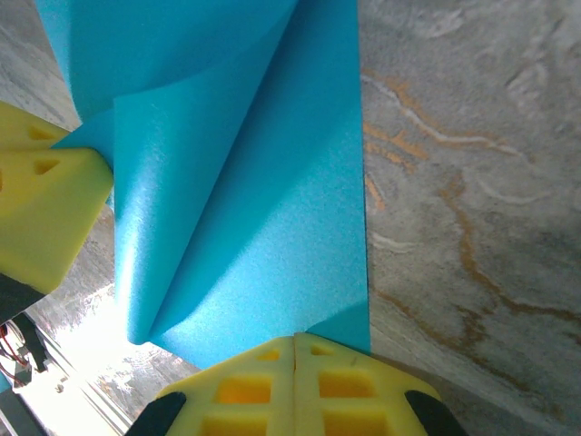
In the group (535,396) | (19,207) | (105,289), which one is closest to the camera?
(535,396)

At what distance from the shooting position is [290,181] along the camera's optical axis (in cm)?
7.2

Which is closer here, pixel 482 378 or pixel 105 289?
pixel 482 378

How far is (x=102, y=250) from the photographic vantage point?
0.500 feet

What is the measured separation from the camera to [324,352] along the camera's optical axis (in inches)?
3.16

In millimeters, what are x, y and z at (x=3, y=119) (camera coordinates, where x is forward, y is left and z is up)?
(93, 76, 26)

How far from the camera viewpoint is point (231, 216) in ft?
0.284

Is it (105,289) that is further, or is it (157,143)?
(105,289)

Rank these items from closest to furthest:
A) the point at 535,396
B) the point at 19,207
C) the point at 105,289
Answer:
the point at 535,396 < the point at 19,207 < the point at 105,289

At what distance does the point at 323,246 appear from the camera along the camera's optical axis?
74 mm

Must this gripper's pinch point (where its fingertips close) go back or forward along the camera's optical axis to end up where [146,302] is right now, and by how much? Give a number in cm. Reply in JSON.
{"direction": "forward", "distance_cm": 2.5}

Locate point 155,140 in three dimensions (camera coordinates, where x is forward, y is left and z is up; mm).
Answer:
(78, 30, 17)

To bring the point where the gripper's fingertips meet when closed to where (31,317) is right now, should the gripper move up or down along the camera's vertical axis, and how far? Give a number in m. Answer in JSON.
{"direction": "down", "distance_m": 0.056}

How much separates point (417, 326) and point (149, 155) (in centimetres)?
6.9

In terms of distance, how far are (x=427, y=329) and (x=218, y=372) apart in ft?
0.138

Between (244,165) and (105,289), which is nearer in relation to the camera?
(244,165)

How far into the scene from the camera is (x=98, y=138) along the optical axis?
0.096 metres

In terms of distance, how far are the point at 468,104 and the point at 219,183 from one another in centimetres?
5.5

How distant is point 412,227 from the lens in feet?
0.202

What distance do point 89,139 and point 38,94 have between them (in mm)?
57

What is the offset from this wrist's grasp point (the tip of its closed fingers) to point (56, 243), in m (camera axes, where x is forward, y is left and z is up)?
(0.000, 0.063, 0.029)

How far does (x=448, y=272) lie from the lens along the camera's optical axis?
6.1 cm

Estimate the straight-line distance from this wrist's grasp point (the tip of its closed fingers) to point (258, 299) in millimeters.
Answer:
17

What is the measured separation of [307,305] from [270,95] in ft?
0.157

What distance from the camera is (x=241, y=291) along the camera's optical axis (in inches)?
3.82

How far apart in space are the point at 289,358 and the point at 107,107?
0.085 m

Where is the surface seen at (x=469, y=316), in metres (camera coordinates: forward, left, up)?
(0.062, -0.031, -0.017)
